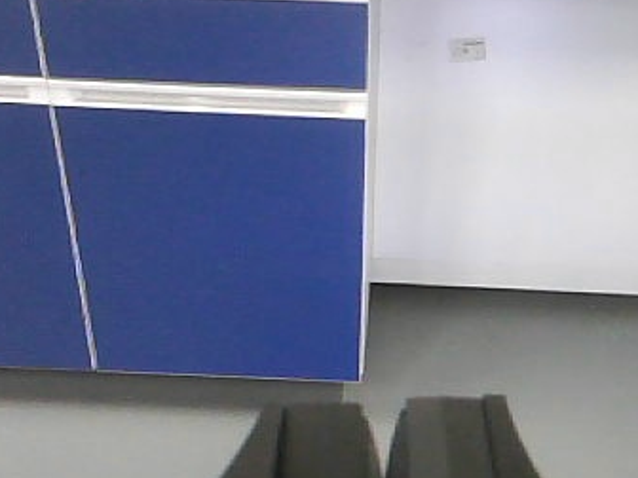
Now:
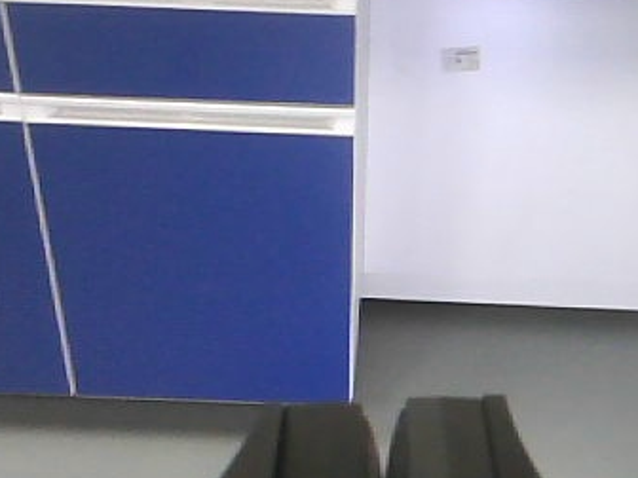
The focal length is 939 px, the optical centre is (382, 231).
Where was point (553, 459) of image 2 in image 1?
[556, 435]
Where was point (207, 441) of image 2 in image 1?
[221, 417]
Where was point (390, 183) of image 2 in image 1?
[399, 169]
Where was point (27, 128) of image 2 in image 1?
[53, 111]
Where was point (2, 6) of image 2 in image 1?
out of view
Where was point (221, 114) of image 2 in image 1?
[238, 98]
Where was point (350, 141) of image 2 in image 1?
[362, 124]
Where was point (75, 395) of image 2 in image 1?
[95, 370]
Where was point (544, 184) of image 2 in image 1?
[548, 171]
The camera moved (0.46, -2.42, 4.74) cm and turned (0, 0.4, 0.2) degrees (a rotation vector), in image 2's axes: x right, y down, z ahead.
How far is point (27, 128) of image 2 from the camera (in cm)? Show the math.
In image 1: (53, 111)
Lens distortion: small
Corrected for the turn = (53, 111) rotated by (0, -0.4, -0.2) degrees = (45, 112)
Parallax in x = 45 − 27 = 18 px
Pixels from centre = 45 − 382 = -337 px
Depth = (focal length × move right − pixels from centre × move ahead) / parallax = (939 × 0.46 − (-337) × 4.74) / 18 = (431.94 − (-1597.38)) / 18 = 2029.32 / 18 = 112.7 cm
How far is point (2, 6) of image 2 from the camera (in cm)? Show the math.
In image 1: out of view, so can't triangulate
Estimated depth ≈ 103.5 cm
